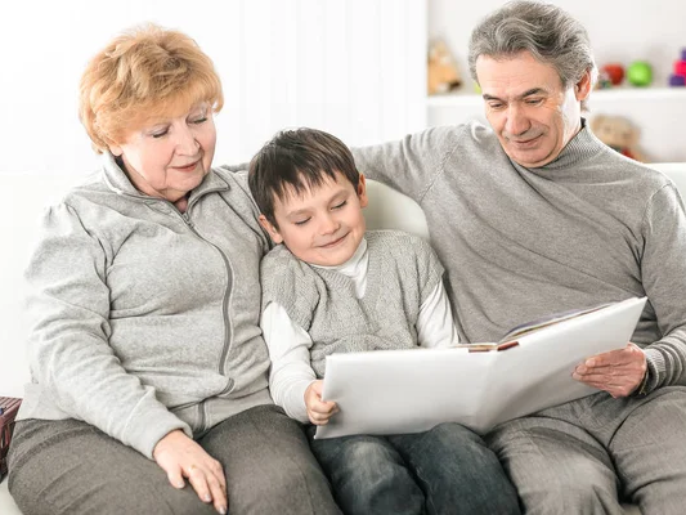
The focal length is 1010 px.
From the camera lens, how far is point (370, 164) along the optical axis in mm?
2118

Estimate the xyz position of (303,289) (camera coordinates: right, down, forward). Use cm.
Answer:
(-7, 6, 183)

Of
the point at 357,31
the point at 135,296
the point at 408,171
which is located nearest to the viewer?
the point at 135,296

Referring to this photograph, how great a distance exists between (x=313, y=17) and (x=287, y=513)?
212cm

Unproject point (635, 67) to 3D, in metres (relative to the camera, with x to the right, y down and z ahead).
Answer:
(1.08, -0.70, 3.74)

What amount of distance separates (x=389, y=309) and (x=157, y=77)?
589 millimetres

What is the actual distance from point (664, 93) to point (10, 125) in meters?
2.29

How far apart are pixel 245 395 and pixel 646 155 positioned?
2.62 metres

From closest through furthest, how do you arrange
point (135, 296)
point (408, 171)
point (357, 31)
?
point (135, 296) → point (408, 171) → point (357, 31)

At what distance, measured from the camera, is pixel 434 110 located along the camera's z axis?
12.8 feet

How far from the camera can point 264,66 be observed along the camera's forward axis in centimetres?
329

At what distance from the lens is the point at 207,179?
6.25 ft

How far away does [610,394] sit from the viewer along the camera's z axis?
1.81 m

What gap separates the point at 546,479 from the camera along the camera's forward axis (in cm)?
162

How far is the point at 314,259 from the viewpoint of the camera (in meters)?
1.85

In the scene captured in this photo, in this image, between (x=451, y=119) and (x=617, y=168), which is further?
(x=451, y=119)

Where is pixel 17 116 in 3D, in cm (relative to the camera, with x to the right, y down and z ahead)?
(-101, -44, 311)

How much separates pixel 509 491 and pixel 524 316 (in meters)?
0.41

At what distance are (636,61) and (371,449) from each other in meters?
2.63

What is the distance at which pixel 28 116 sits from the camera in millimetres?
3120

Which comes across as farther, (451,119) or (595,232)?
(451,119)

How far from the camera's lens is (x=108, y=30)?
312cm

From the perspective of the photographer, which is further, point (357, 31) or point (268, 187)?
point (357, 31)
